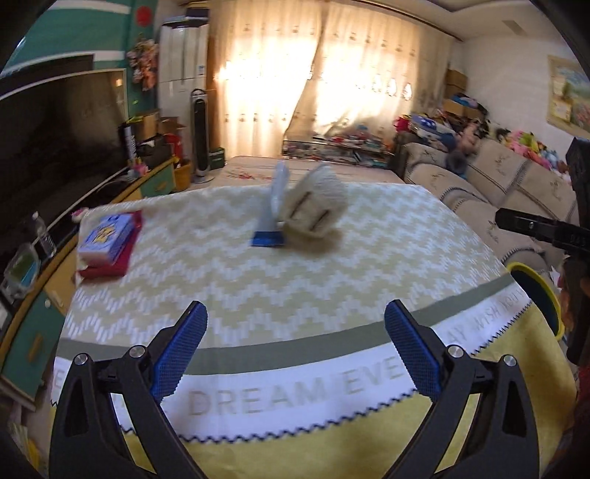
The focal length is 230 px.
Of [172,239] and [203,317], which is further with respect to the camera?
[172,239]

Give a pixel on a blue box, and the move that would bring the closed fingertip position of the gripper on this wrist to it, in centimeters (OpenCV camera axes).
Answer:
[107, 236], offset (-20.8, -4.2, 6.1)

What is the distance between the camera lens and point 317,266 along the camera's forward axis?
23.0 centimetres

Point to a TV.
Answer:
(63, 147)

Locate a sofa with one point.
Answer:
[497, 191]

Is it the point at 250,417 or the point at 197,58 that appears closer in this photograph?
the point at 250,417

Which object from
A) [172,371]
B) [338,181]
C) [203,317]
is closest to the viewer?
[172,371]

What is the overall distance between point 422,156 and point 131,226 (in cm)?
222.3

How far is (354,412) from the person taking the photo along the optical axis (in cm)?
11.7

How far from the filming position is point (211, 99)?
6.721 feet

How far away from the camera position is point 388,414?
0.372 feet

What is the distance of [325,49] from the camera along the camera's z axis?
1837mm

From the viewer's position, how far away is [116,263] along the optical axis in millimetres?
190

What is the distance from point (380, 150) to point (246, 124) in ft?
5.135

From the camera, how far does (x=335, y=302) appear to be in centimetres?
19.5

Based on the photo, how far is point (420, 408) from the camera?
113mm

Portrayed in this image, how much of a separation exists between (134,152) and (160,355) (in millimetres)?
1866

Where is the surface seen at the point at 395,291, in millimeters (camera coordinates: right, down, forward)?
(102, 49, 208)

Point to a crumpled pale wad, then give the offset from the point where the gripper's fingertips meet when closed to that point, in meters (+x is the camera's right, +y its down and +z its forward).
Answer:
(315, 206), offset (0.022, -0.070, 0.089)

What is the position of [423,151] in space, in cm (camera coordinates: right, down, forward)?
(123.4, -86.3, 175.7)

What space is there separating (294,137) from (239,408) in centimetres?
273.8

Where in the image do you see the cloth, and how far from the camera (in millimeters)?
[258, 280], 208 millimeters

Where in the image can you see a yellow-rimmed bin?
(535, 295)
